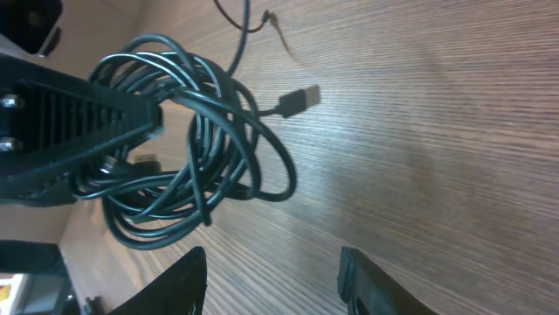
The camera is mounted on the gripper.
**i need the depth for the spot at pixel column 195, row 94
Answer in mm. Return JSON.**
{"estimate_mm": 127}

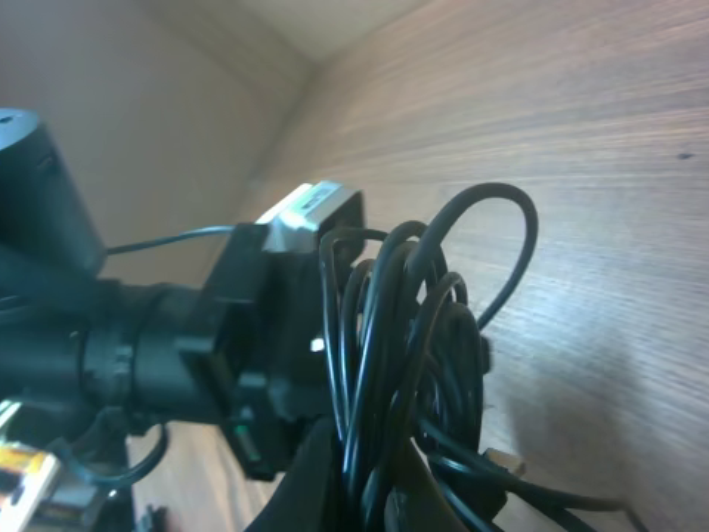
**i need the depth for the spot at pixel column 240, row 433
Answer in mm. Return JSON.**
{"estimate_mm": 178}

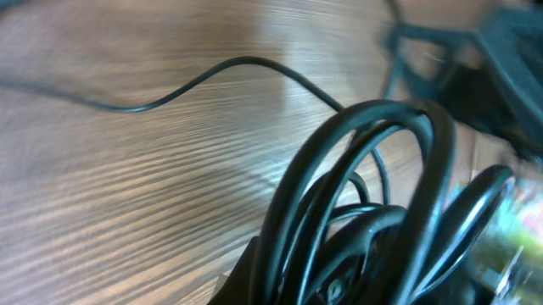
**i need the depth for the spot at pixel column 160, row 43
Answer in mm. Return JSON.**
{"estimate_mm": 196}

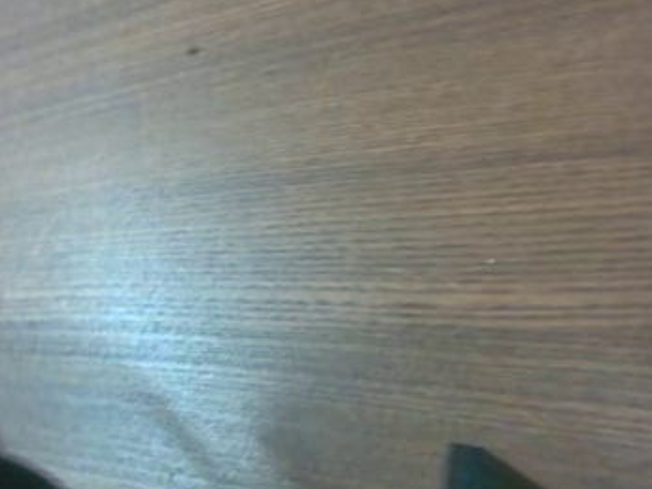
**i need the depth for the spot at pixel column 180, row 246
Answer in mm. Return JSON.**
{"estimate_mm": 239}

